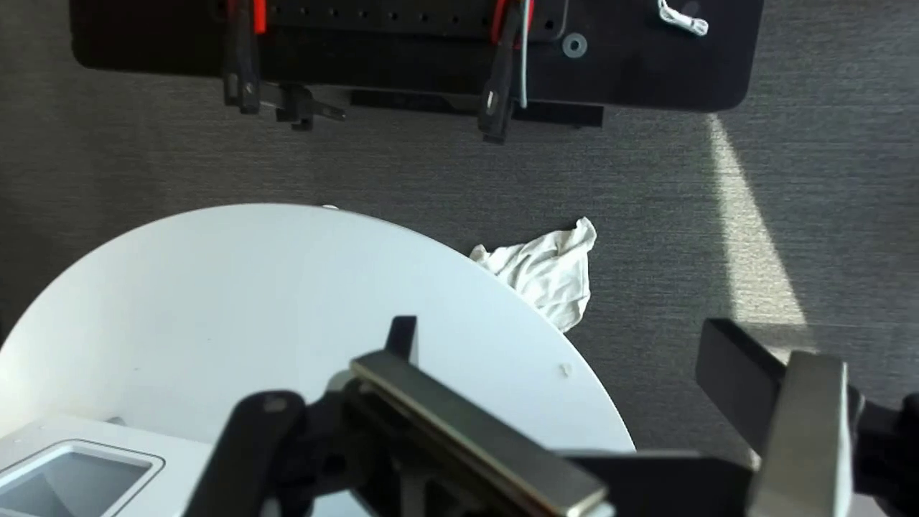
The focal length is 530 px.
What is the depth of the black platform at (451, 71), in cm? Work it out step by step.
Real size ≈ 54.9 cm
Endpoints: (128, 71), (751, 71)
Size in the image = 751 − 128 = 623 px
Distance from the camera = focal length × real size ÷ size in the image = 530 × 54.9 ÷ 623 = 46.7 cm
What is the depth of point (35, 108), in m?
1.534
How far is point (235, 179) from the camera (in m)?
1.482
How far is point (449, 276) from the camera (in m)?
0.646
